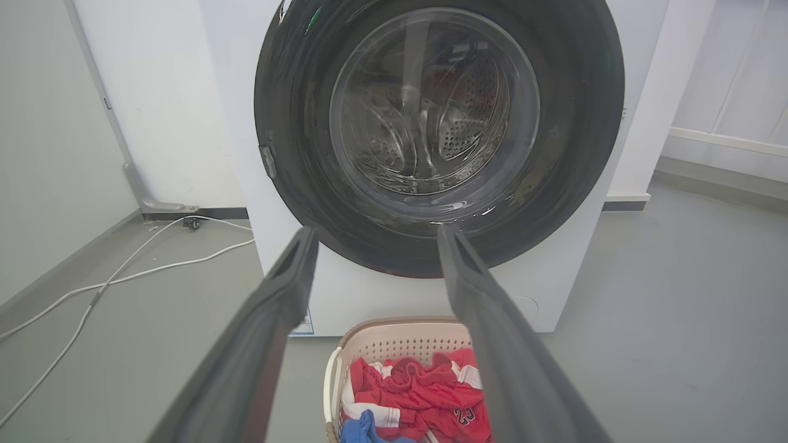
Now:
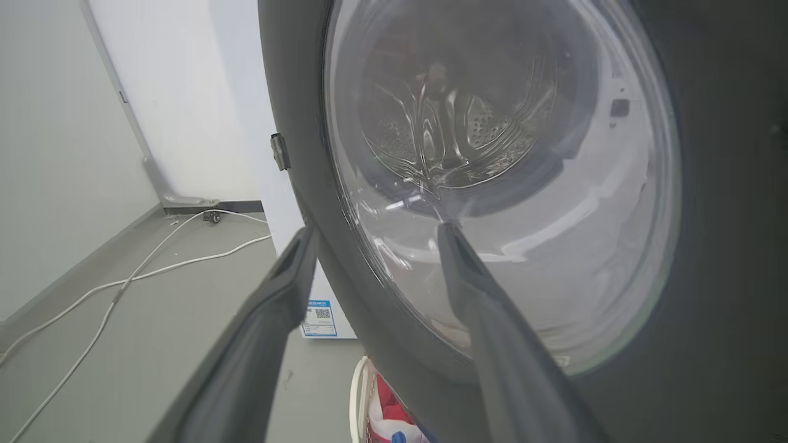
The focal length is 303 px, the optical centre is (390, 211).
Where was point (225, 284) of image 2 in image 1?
[204, 288]
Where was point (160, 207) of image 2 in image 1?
[139, 213]
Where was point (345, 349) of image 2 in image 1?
[320, 347]
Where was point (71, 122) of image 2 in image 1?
[55, 127]
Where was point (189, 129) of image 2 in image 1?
[172, 136]
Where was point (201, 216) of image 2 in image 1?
[180, 222]
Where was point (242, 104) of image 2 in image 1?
[231, 117]
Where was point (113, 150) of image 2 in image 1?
[95, 155]
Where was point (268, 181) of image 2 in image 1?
[256, 188]
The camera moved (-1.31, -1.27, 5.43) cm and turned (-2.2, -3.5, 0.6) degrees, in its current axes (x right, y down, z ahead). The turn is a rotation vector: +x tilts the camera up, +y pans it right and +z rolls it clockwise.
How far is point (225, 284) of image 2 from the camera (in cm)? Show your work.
Same point in image 1: (204, 288)
Lens distortion: small
Corrected for the turn = (204, 288) rotated by (2.2, 3.5, -0.6) degrees = (231, 275)
Disparity in y = 275 − 284 = -9 px, too small to triangulate
Estimated depth ≈ 84.7 cm
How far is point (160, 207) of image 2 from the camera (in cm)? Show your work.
Same point in image 1: (139, 213)
Lens distortion: small
Corrected for the turn = (139, 213) rotated by (2.2, 3.5, -0.6) degrees = (169, 204)
Disparity in x = 169 − 160 = 9 px, too small to triangulate
Estimated depth ≈ 112.8 cm
